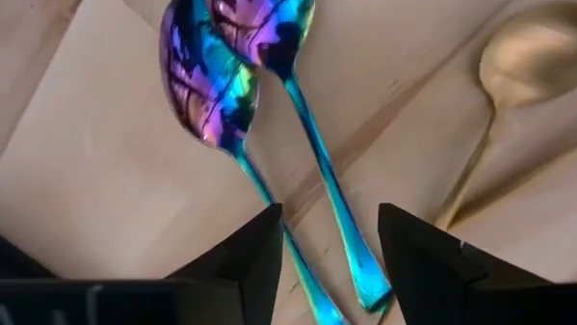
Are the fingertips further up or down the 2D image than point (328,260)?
In the 2D image, the fingertips appear further up.

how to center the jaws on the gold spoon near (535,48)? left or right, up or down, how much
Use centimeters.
Adjust 7.1 centimetres to the right and 5.5 centimetres up.

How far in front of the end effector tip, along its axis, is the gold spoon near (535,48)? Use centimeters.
Approx. 2.1 centimetres.

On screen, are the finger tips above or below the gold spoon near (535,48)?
In the picture, the finger tips are below the gold spoon near (535,48).

